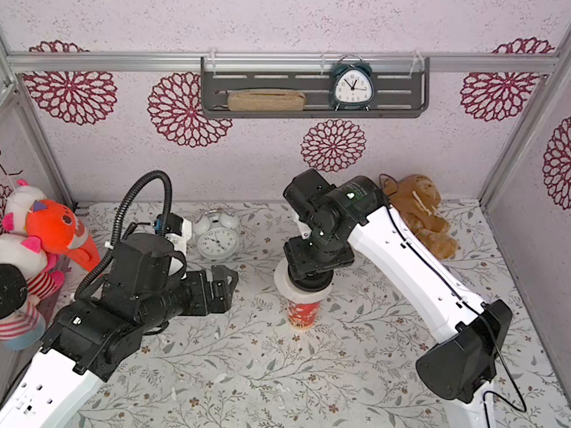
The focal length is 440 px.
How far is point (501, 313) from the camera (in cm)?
52.3
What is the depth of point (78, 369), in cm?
44.3
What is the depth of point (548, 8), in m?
0.88
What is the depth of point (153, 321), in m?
0.55
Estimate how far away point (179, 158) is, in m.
1.17
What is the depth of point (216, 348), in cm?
96.2
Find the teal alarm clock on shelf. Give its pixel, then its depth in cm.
(353, 86), 91.4 cm
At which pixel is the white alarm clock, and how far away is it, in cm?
(218, 232), 105.1 cm
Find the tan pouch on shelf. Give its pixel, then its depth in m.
(240, 101), 0.901 m
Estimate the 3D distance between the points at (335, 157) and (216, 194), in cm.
34.7
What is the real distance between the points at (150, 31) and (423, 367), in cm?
82.2
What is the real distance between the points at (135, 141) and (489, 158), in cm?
93.4
